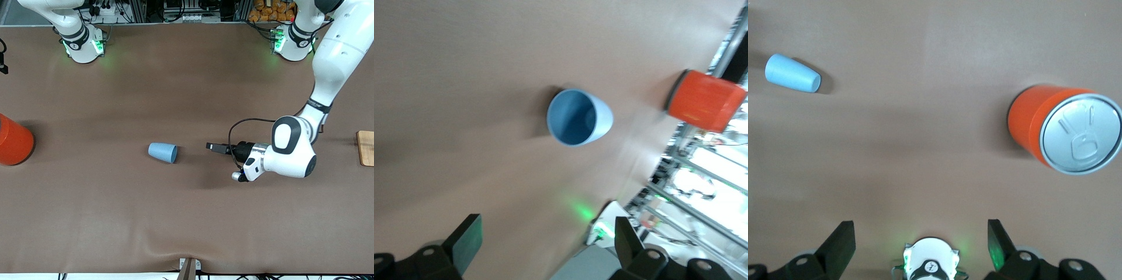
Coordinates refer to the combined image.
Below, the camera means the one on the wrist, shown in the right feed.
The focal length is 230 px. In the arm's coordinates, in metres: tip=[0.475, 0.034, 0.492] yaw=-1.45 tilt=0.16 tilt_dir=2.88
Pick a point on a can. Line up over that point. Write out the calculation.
Can: at (1066, 129)
Where the gripper would land: (941, 116)
Offset right in the image ~ 0.248 m
Offset up in the image ~ 0.005 m, ignoring height (the point only appears below the landing spot because of the viewpoint)
Image right, in the arm's axes = (cos(yaw), sin(yaw)) = (cos(-1.45), sin(-1.45)) = (0.121, -0.993)
Image up, in the arm's axes = (-sin(yaw), cos(yaw)) = (0.993, 0.121)
Move = offset right * image right + offset up * image up = 0.248 * (0.121, -0.993) + 0.005 * (0.993, 0.121) = (0.035, -0.246) m
New position = tip + move = (0.475, 0.034) + (0.035, -0.246) = (0.510, -0.212) m
Length of the move = sqrt(0.035**2 + (-0.246)**2) = 0.248 m
Lined up already (within 0.02 m)? 0.248 >= 0.02, so no
